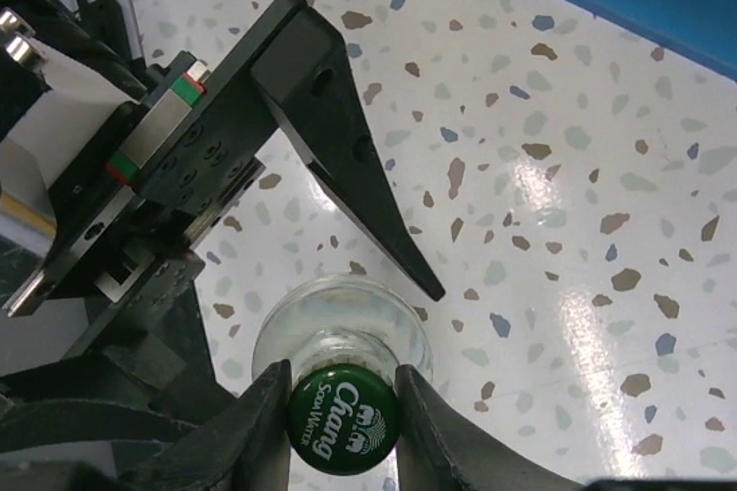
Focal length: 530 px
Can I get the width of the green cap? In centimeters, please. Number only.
2.1

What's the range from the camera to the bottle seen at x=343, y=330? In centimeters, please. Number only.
16.3

